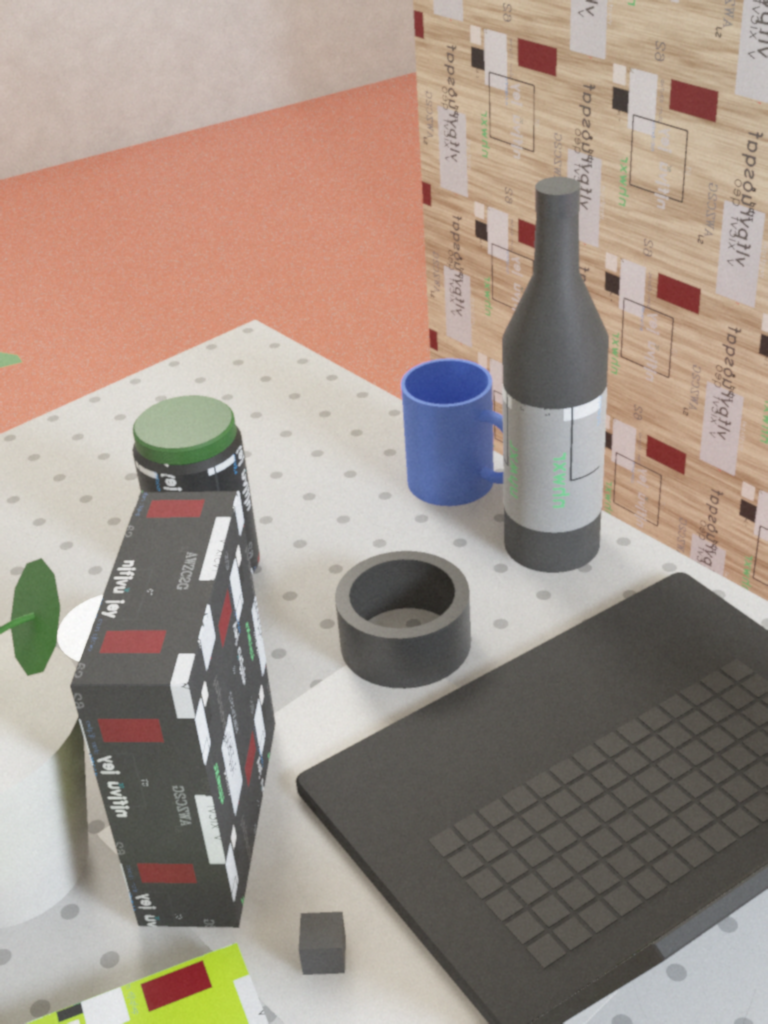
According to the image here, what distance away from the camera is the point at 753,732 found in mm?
864

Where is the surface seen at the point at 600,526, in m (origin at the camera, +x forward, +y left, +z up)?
(1.032, -0.169, -0.011)

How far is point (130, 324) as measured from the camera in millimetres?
2958

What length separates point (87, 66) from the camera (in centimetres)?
365.7

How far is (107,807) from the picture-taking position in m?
0.723

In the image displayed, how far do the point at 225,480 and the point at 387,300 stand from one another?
6.740ft

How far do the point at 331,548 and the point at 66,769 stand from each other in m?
0.366

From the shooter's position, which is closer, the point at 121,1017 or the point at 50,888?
the point at 121,1017

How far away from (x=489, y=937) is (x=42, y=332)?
2.437 m

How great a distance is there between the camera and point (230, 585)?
767mm

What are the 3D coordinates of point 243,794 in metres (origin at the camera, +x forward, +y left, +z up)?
(0.798, 0.085, -0.170)

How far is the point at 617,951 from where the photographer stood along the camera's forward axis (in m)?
0.739

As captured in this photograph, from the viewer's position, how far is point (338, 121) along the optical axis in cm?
388.7

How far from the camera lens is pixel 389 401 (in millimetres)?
1241

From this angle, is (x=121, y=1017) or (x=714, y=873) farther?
(x=714, y=873)

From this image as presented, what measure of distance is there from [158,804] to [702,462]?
2.580ft

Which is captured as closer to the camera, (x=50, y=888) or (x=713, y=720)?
(x=50, y=888)
